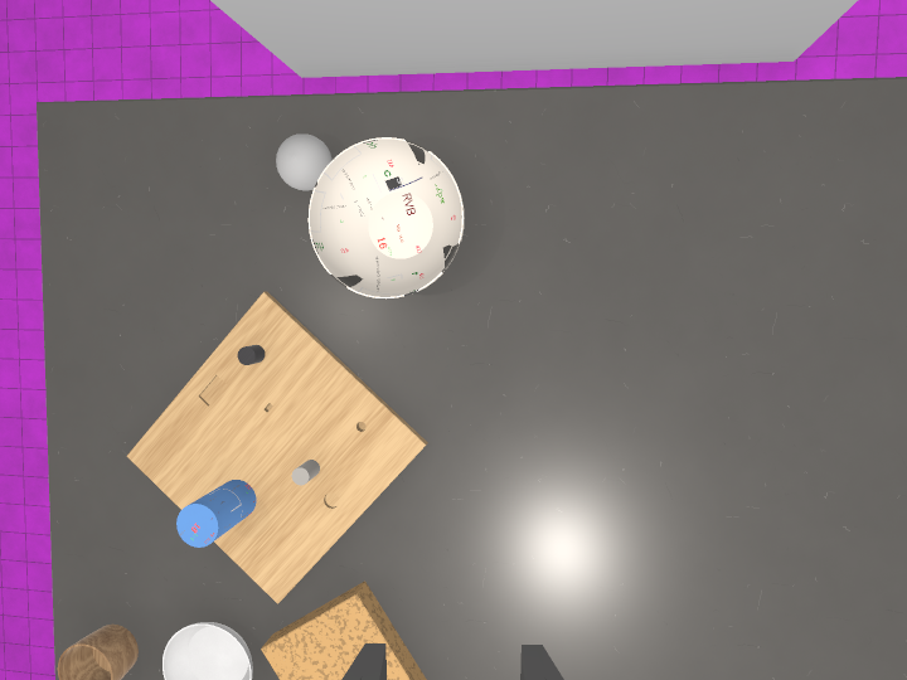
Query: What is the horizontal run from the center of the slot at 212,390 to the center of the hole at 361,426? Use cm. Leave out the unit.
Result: 13.1
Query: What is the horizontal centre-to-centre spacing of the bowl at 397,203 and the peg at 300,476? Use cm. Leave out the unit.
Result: 21.2
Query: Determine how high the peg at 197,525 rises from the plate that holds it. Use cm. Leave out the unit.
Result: 6.4
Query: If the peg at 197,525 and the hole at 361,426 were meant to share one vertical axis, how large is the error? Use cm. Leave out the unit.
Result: 12.7
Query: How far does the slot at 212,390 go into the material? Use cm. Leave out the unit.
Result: 0.3
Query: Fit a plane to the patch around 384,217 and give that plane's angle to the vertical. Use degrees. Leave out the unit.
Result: 90
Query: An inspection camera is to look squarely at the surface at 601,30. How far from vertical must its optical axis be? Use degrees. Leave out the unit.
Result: 90
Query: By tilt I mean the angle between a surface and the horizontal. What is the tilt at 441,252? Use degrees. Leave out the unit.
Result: 50
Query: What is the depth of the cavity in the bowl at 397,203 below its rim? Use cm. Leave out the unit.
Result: 5.0
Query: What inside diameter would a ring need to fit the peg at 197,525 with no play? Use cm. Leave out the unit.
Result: 3.4
